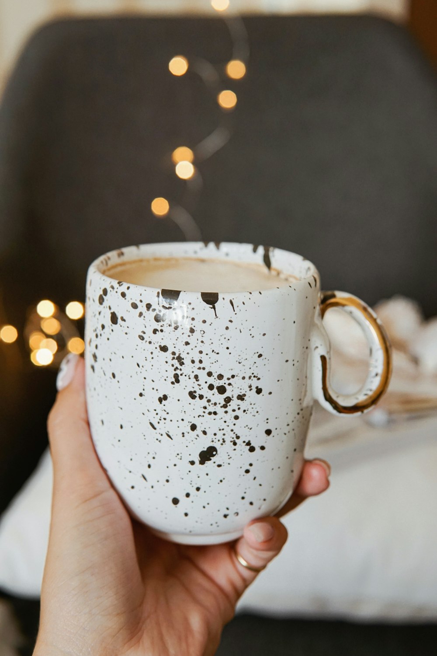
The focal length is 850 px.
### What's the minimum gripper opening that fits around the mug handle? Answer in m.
About 0.030m.

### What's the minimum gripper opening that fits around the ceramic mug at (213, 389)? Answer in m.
About 0.098m.

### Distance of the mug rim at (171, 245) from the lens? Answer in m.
About 0.354m.

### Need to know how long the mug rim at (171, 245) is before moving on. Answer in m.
About 0.088m.

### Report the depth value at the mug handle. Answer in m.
About 0.332m.

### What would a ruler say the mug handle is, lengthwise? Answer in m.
About 0.046m.

